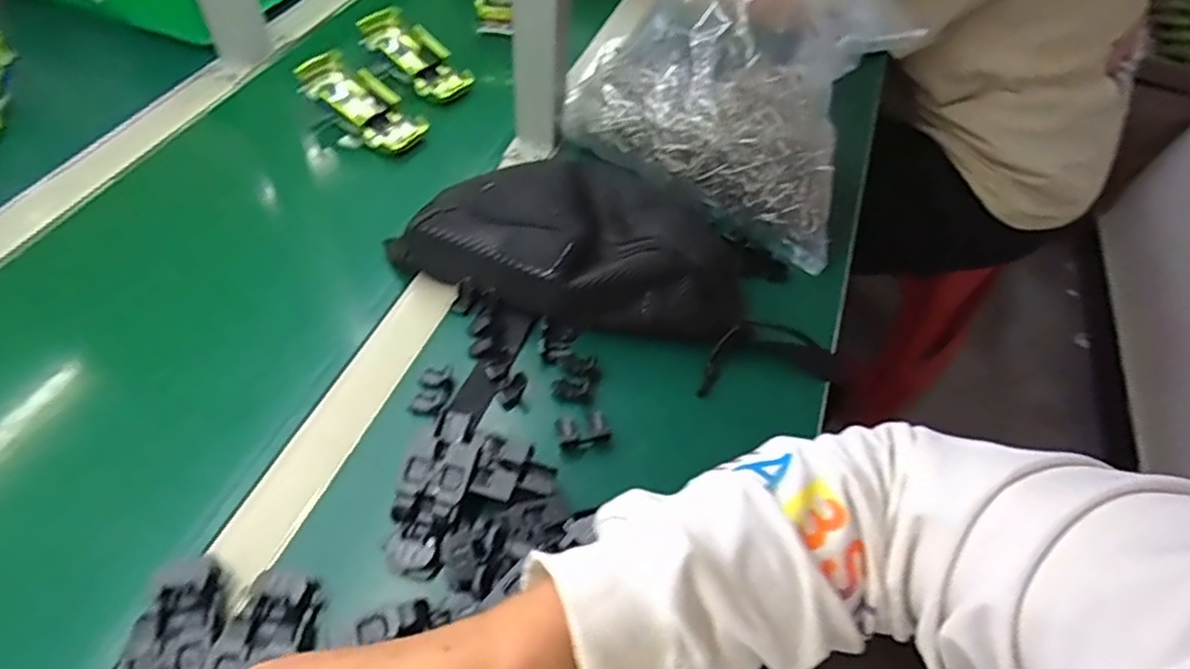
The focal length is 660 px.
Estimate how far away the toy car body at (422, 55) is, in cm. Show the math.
Edges: (369, 14), (458, 98)
Actual size ≈ 13.4 cm
Size in the image = √((458 − 369)² + (98 − 14)²) = 122 px
Depth = focal length × actual size ÷ size in the image = 660 × 13.4 ÷ 122 = 72.5 cm
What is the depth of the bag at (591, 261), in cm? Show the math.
Edges: (411, 218), (751, 333)
Actual size ≈ 29.7 cm
Size in the image = √((751 − 411)² + (333 − 218)²) = 359 px
Depth = focal length × actual size ÷ size in the image = 660 × 29.7 ÷ 359 = 54.6 cm
